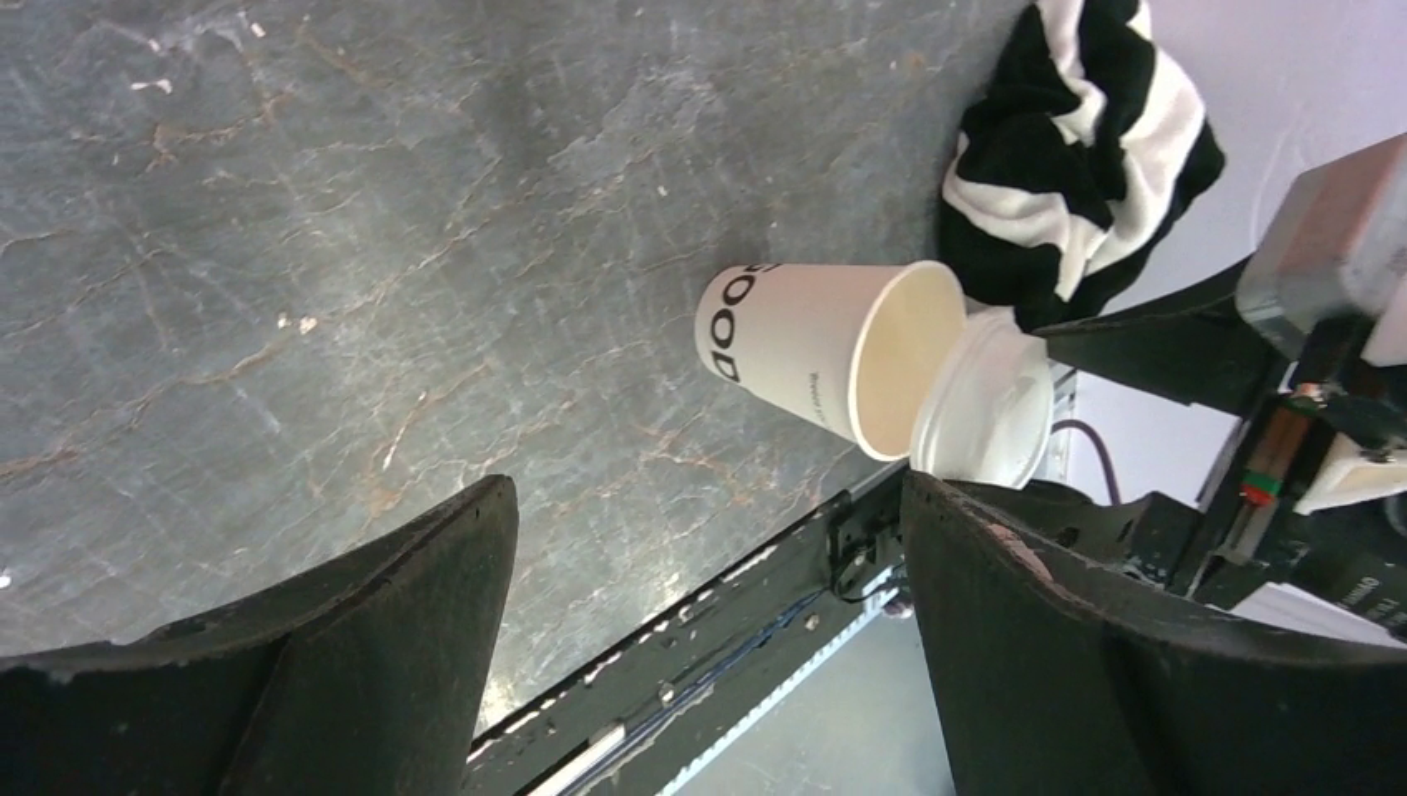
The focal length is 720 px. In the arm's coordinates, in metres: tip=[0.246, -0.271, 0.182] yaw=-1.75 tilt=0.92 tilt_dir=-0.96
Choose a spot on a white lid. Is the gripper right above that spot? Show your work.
White lid: at (984, 415)
Going straight down, the gripper lands at: (401, 361)
Gap right in the image ~ 0.168 m
Gap up in the image ~ -0.025 m
Image right, in the arm's axes = (cos(yaw), sin(yaw)) = (cos(-1.75), sin(-1.75)) = (-0.178, -0.984)
Image up, in the arm's axes = (-sin(yaw), cos(yaw)) = (0.984, -0.178)
Move = gap right * image right + gap up * image up = 0.168 * (-0.178, -0.984) + (-0.025) * (0.984, -0.178) = (-0.055, -0.161) m
Goal = tip + move = (0.246, -0.271) + (-0.055, -0.161) = (0.191, -0.432) m
Length of the move = sqrt((-0.055)**2 + (-0.161)**2) = 0.170 m
Lined up (within 0.02 m)? 0.170 >= 0.02, so no
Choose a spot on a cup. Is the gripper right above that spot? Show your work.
Cup: at (828, 335)
Going straight down, the gripper lands at: (401, 361)
Gap right in the image ~ 0.137 m
Gap up in the image ~ 0.003 m
Image right, in the arm's axes = (cos(yaw), sin(yaw)) = (cos(-1.75), sin(-1.75)) = (-0.178, -0.984)
Image up, in the arm's axes = (-sin(yaw), cos(yaw)) = (0.984, -0.178)
Move = gap right * image right + gap up * image up = 0.137 * (-0.178, -0.984) + 0.003 * (0.984, -0.178) = (-0.021, -0.135) m
Goal = tip + move = (0.246, -0.271) + (-0.021, -0.135) = (0.225, -0.406) m
Length of the move = sqrt((-0.021)**2 + (-0.135)**2) = 0.137 m
Lined up (within 0.02 m)? 0.137 >= 0.02, so no
